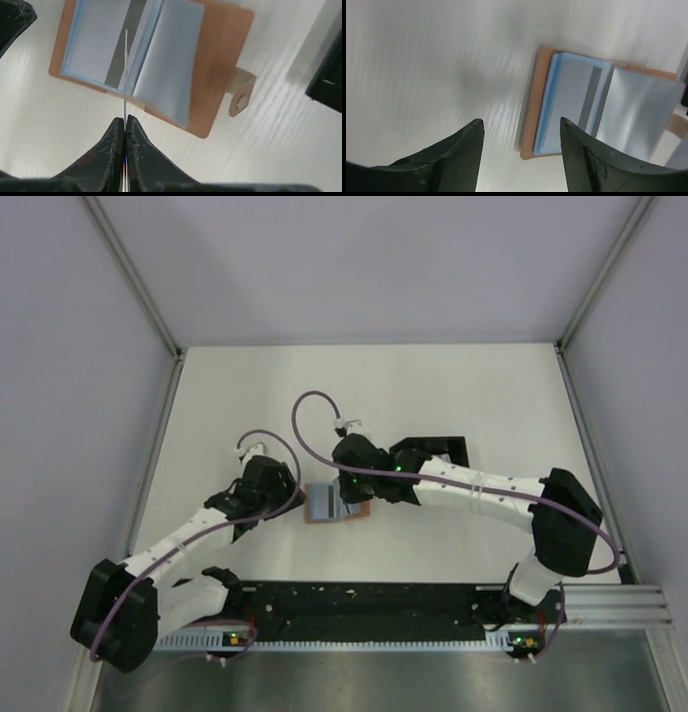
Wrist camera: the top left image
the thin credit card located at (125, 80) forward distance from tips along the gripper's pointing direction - 91 mm
